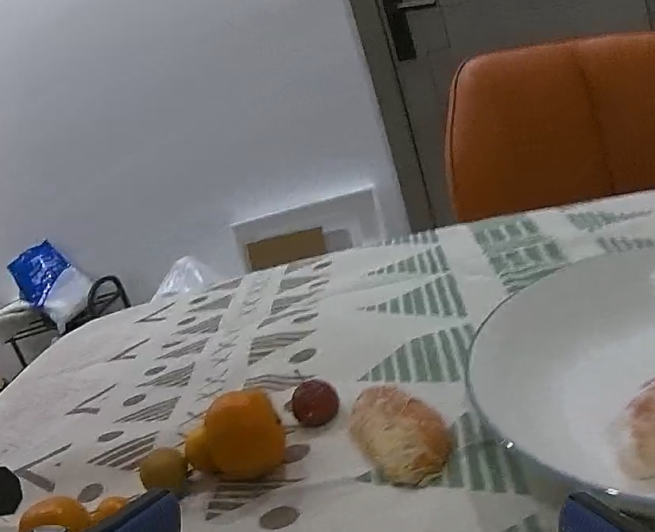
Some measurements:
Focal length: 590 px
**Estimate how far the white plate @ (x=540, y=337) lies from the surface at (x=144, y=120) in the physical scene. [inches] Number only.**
69.0

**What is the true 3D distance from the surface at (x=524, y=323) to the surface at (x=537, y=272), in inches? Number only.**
4.9

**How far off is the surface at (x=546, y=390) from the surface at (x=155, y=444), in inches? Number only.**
8.6

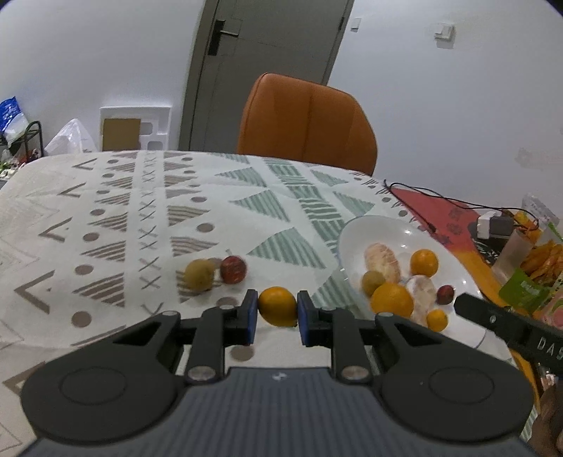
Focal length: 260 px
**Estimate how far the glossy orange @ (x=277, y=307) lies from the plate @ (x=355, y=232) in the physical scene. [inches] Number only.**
7.4

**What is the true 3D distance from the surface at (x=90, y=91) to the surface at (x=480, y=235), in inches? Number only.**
75.4

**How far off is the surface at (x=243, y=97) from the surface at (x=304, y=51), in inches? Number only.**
19.7

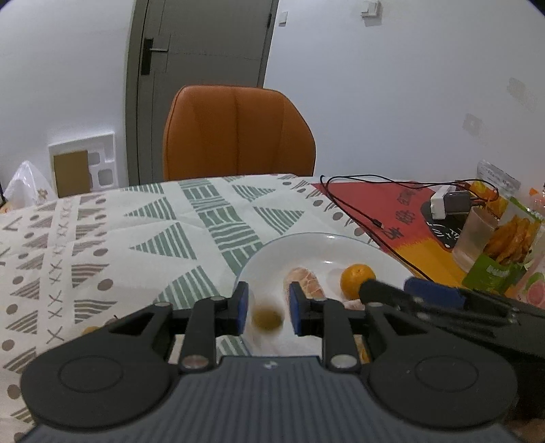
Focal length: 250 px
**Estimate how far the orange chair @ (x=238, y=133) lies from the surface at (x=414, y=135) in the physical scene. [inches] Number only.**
23.4

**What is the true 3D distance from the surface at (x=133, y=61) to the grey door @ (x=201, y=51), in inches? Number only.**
16.3

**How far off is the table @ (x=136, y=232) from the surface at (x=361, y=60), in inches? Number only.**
41.0

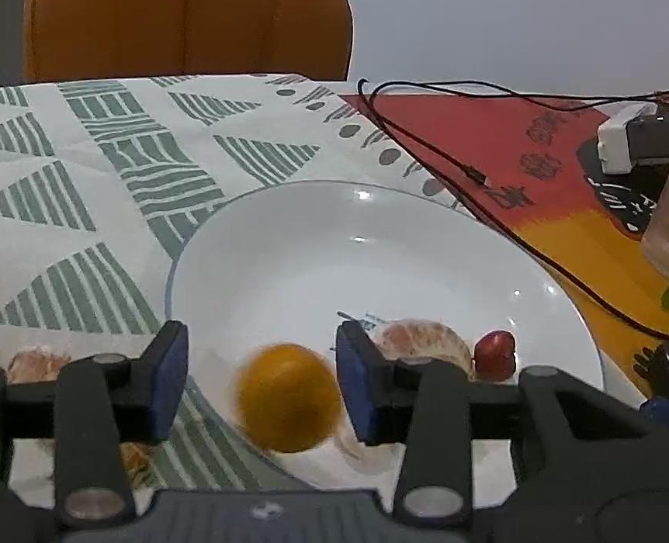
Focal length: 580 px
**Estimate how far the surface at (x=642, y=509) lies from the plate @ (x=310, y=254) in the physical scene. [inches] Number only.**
10.2

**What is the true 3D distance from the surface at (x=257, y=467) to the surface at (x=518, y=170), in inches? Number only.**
15.8

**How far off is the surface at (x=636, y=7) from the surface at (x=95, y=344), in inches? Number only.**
32.8

